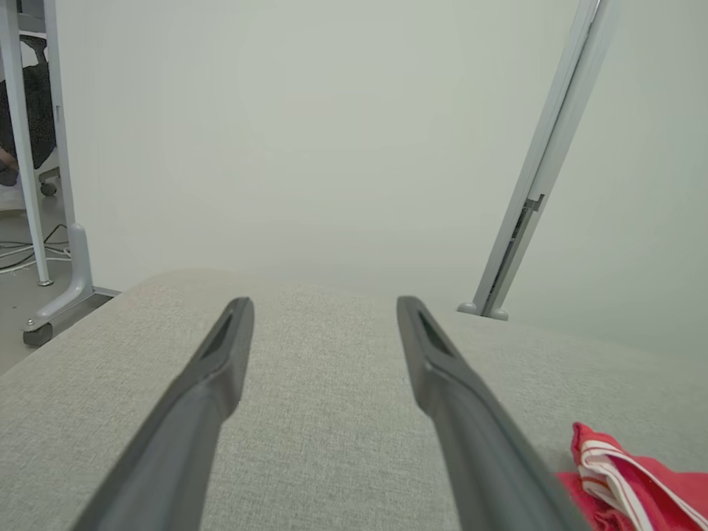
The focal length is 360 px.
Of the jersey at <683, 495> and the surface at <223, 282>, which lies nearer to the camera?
The jersey at <683, 495>.
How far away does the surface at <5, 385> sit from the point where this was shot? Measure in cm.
24.3cm.
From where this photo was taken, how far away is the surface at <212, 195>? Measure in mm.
772mm.
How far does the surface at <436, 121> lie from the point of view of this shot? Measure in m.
0.697m.
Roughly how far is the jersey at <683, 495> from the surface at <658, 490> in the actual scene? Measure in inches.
1.2in.
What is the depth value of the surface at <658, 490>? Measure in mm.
205mm.
